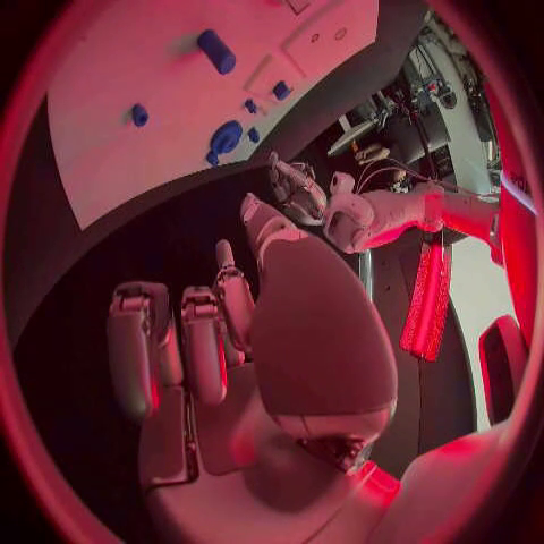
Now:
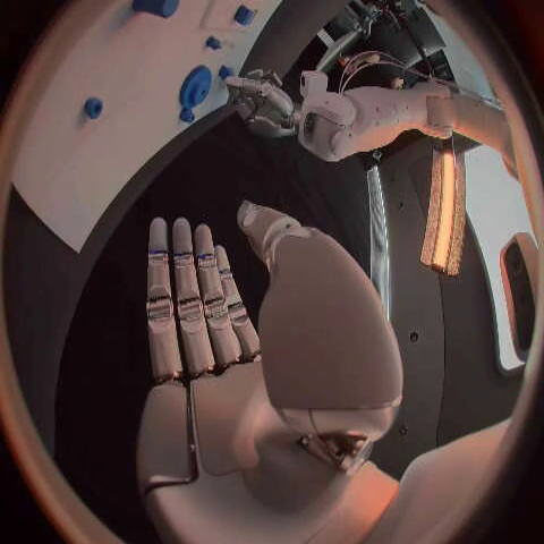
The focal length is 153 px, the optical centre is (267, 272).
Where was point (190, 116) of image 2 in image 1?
[215, 160]
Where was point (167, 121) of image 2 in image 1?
[194, 156]
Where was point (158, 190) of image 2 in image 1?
[170, 211]
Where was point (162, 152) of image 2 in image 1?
[183, 179]
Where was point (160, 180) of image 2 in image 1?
[174, 203]
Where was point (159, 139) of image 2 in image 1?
[185, 168]
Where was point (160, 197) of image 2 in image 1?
[170, 218]
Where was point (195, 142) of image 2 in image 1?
[213, 182]
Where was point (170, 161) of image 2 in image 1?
[187, 190]
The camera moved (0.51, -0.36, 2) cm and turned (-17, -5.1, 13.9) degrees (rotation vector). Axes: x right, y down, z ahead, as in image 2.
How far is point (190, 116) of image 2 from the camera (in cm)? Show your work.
Match in image 1: (215, 160)
Lens distortion: too large to triangulate
Estimated depth ≈ 18.2 cm
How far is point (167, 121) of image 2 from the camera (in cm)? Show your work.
Match in image 1: (194, 156)
Lens distortion: too large to triangulate
Estimated depth ≈ 16.0 cm
